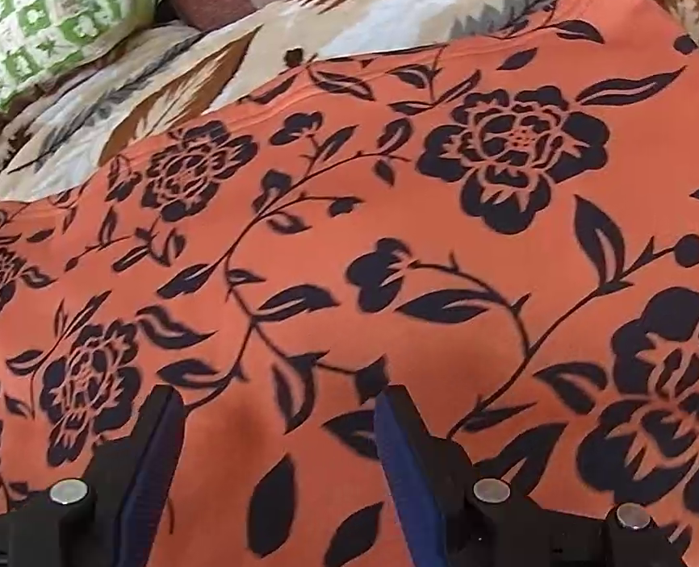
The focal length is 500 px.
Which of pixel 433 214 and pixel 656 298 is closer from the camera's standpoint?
pixel 656 298

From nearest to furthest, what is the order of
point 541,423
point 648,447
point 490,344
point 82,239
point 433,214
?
point 648,447 < point 541,423 < point 490,344 < point 433,214 < point 82,239

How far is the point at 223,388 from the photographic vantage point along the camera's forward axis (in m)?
0.173

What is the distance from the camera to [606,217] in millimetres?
150

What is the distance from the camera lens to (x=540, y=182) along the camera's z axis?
0.561 ft

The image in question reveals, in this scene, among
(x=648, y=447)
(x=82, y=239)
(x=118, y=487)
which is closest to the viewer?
(x=118, y=487)

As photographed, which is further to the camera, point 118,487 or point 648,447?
point 648,447

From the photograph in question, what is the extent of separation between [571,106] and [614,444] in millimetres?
135

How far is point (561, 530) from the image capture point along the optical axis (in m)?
0.075

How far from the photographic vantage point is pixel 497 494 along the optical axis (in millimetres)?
80

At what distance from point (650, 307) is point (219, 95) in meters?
0.319

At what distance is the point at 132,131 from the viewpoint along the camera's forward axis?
0.369 meters

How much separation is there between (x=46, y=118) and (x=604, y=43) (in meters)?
0.510

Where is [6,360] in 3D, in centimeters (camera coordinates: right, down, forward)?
(-19.3, 4.7, 23.1)

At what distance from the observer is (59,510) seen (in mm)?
65

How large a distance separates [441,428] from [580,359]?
0.045 meters

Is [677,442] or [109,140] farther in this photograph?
[109,140]

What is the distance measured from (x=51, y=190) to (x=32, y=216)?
6.0 cm

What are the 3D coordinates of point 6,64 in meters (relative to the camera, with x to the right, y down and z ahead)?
(-0.363, -0.239, 0.401)

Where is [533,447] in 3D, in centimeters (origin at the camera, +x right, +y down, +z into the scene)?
(5.0, 4.3, 12.1)

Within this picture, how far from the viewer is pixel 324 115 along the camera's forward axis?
24.1 centimetres

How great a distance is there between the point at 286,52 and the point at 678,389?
1.077 feet

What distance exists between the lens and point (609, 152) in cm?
16.1
